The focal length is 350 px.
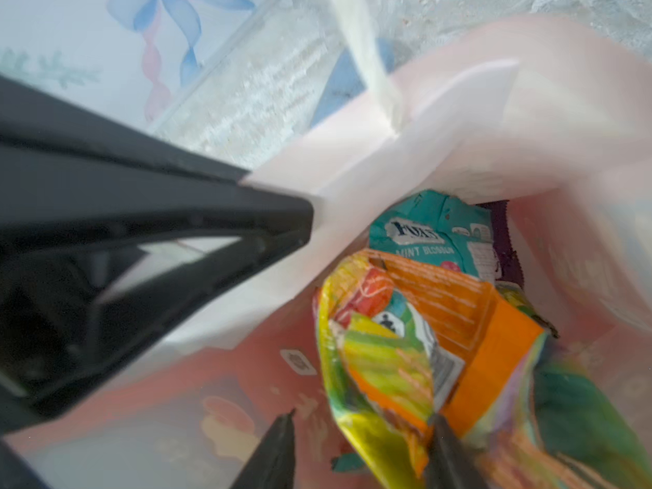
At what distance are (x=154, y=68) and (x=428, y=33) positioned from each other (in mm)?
359

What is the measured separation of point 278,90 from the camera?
42.1cm

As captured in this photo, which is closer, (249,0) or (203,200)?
(203,200)

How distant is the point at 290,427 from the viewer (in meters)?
0.090

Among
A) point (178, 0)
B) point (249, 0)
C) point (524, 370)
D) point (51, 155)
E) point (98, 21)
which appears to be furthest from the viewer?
point (249, 0)

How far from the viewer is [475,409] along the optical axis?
8.8 centimetres

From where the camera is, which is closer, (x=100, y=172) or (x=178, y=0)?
(x=100, y=172)

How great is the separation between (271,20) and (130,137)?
0.435 m

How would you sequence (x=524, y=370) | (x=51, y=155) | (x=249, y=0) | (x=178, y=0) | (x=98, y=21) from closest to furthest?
(x=51, y=155), (x=524, y=370), (x=98, y=21), (x=178, y=0), (x=249, y=0)

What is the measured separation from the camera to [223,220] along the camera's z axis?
0.275 ft

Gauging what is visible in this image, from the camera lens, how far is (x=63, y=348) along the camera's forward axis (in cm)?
8.9

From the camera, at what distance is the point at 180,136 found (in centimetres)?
45.6

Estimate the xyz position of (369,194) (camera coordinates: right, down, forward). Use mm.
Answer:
(14, -14, 106)

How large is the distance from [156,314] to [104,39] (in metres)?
0.462

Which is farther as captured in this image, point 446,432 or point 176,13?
point 176,13

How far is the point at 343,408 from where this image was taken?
3.61 inches

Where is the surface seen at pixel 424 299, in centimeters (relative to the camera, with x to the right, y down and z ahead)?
(3.0, 1.5, 10.3)

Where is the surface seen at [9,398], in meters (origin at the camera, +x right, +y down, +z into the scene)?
(-0.066, 0.030, 0.082)

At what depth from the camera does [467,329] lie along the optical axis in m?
0.100

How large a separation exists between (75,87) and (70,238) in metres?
0.488

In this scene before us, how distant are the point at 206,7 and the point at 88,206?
1.667ft

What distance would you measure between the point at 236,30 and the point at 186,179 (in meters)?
0.513

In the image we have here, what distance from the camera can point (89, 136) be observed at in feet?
0.246
